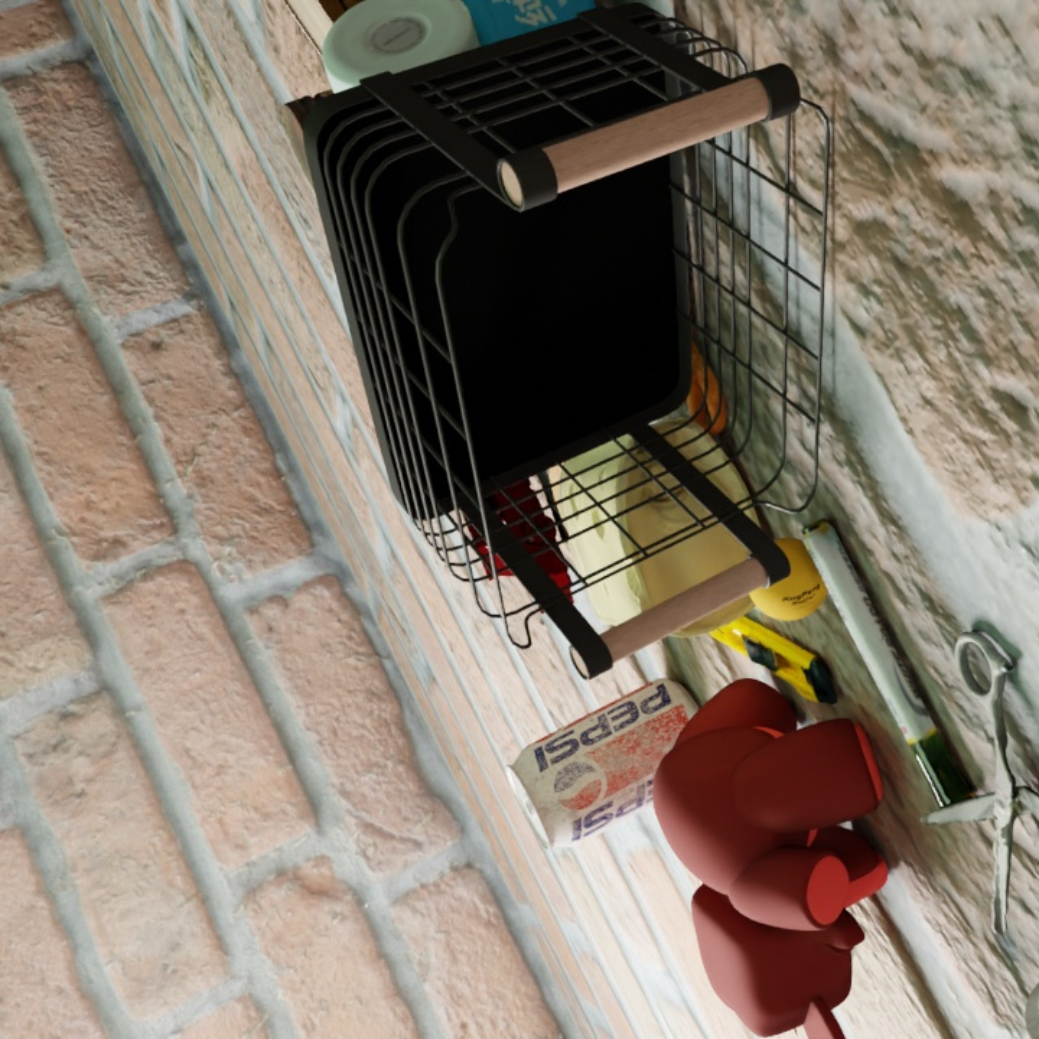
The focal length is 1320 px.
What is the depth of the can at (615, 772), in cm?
94.5
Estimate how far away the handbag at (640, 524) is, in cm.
72.8
